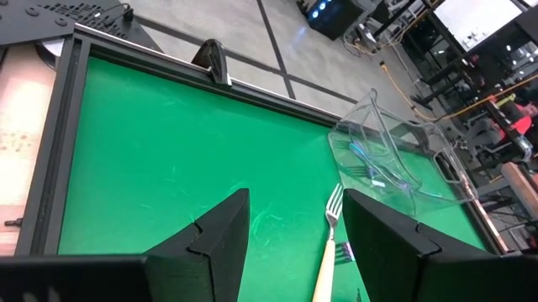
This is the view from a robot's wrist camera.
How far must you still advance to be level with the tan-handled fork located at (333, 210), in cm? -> 23.2cm
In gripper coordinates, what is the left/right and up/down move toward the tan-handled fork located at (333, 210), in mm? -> right: 74mm; down: 147mm
